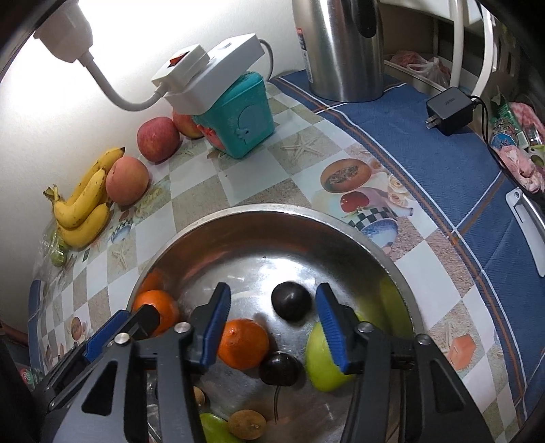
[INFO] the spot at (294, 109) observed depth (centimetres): 26.3
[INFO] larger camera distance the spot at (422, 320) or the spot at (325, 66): spot at (325, 66)
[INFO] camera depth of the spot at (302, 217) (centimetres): 14.4
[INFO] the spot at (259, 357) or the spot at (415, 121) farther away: spot at (415, 121)
